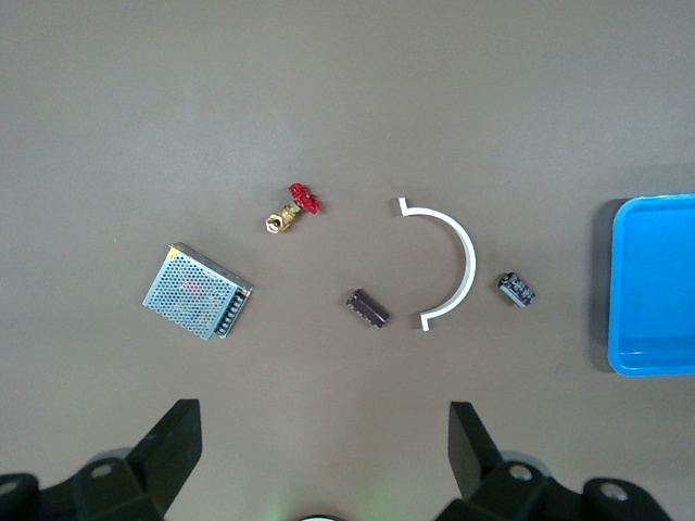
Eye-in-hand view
### Which is the more faraway one, point [618, 97] or point [212, 394]? Reply in plain English.
Point [212, 394] is more distant.

### i need the depth for point [33, 404]
Reply in plain English.
Approximately 68.2 centimeters.

### Judge whether point [480, 283] lies more than 30 centimeters away from the camera. (yes/no)
yes

